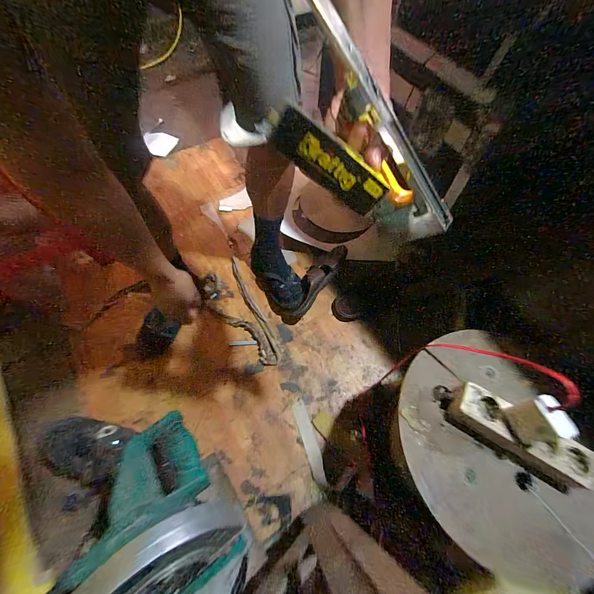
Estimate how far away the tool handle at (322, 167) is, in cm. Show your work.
Endpoints: (276, 121), (381, 200)
Real size ≈ 12.0 cm
Size in pixels = √((381 − 276)² + (200 − 121)²) = 131 px
Focal length ≈ 300 px
Depth = focal length × real size ÷ size in pixels = 300 × 12.0 ÷ 131 = 27.5 cm
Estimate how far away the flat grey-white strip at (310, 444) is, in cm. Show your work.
Endpoints: (296, 400), (324, 487)
Real size ≈ 21.9 cm
Size in pixels = √((324 − 296)² + (487 − 400)²) = 91 px
Depth = focal length × real size ÷ size in pixels = 300 × 21.9 ÷ 91 = 72.2 cm
